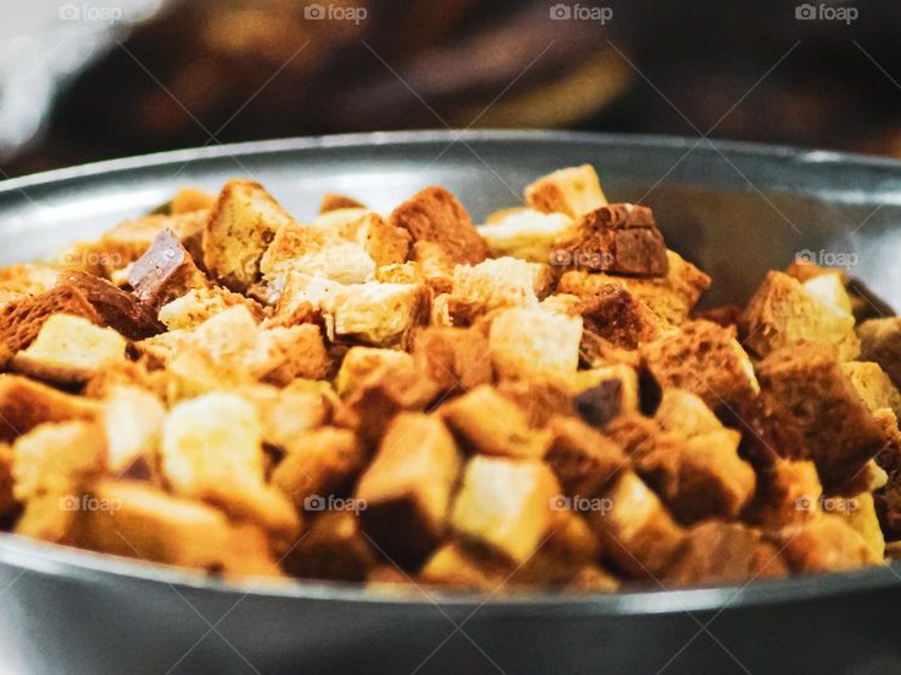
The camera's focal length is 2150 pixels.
Operator: How long is it, the white bread crouton at pixel column 70, row 350 in cm?
Robot: approx. 1.9 centimetres
Operator: Can you see whether the white bread crouton at pixel column 70, row 350 or the crouton at pixel column 409, row 487 is farther from the camera?
Robot: the white bread crouton
Operator: To grasp the crouton at pixel column 409, row 487, what opening width is needed in cm?
Robot: approx. 1.3 centimetres
Operator: Length of the crouton at pixel column 409, row 487 (longest side) in cm?
Robot: approx. 2.1 centimetres
